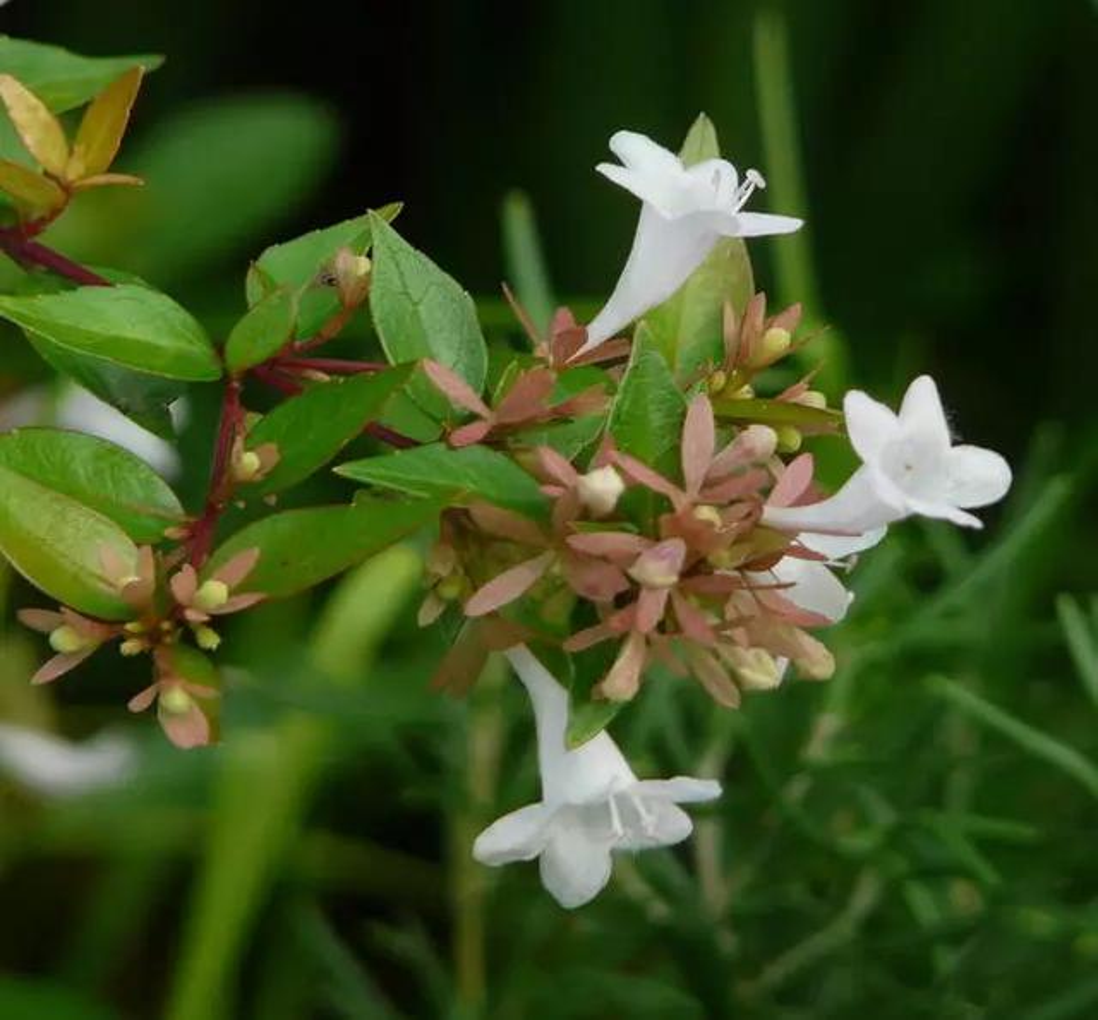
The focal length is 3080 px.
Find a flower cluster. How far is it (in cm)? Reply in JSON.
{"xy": [675, 523], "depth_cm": 22.3}
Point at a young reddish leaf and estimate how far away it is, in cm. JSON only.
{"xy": [103, 127], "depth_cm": 24.8}
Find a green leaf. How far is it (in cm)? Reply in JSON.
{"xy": [702, 288], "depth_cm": 24.6}
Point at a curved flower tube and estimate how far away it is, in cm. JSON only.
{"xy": [584, 803], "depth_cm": 24.1}
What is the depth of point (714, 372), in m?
0.240
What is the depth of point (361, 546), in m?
0.227
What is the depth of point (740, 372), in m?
0.241
